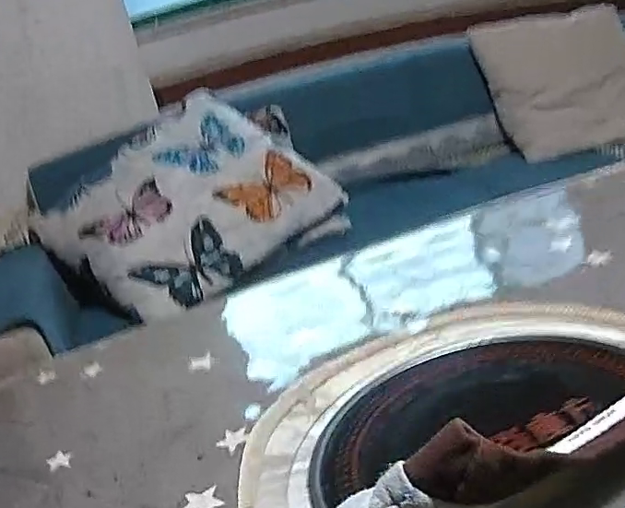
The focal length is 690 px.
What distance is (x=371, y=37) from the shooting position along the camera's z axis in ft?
7.794

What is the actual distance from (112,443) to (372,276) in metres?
0.272

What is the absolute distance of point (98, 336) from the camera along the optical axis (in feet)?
4.758

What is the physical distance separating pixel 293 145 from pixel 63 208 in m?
0.675

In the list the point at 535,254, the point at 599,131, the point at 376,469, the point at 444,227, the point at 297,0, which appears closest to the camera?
the point at 376,469

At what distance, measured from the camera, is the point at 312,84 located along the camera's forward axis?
194.6 centimetres

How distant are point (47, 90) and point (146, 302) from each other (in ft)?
2.783

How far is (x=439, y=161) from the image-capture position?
208.0 centimetres

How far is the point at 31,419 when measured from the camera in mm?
505

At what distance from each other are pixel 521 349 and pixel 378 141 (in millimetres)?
1628

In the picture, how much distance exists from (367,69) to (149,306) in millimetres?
986

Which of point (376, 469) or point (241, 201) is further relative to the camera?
point (241, 201)

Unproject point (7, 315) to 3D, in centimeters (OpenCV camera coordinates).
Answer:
(-57.3, 9.7, 120.5)

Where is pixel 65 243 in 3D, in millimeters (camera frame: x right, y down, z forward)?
(-582, -41, 1567)

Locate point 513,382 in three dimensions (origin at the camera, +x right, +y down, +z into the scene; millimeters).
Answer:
(126, 77, 411)

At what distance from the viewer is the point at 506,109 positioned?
81.09 inches

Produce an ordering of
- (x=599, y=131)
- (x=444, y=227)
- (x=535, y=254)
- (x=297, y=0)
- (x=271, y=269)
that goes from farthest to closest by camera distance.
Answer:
(x=297, y=0)
(x=599, y=131)
(x=271, y=269)
(x=444, y=227)
(x=535, y=254)

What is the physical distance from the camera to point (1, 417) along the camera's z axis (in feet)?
1.721

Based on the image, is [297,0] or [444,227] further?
[297,0]

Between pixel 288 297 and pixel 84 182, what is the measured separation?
1.223 metres

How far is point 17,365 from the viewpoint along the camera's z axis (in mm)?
1179

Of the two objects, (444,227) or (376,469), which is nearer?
(376,469)

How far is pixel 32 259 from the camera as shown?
1489 millimetres
